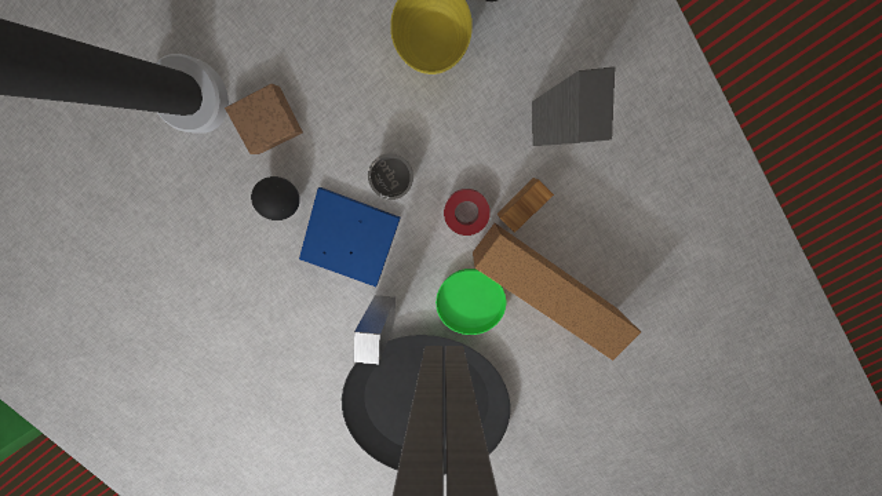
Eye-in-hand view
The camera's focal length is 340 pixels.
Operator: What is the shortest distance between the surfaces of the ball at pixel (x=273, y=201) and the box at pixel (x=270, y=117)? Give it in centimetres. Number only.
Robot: 3.5
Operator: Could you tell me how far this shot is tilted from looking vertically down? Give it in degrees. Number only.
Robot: 16
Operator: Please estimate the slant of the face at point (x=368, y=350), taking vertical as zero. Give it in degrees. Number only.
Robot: 90
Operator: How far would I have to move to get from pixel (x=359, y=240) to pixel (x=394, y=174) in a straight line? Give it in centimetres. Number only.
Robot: 10.4
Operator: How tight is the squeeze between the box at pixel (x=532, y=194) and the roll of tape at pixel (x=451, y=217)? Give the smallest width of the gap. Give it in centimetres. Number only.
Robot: 1.1
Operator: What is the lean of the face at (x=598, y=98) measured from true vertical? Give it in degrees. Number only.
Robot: 90
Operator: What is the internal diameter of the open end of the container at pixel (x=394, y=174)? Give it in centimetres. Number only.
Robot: 4.9
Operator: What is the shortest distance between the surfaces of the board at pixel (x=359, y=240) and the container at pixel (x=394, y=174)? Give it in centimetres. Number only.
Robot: 2.4
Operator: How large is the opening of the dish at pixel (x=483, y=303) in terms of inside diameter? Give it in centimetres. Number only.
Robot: 9.6
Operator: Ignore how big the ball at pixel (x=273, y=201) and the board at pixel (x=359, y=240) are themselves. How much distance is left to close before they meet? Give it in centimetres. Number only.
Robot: 1.7
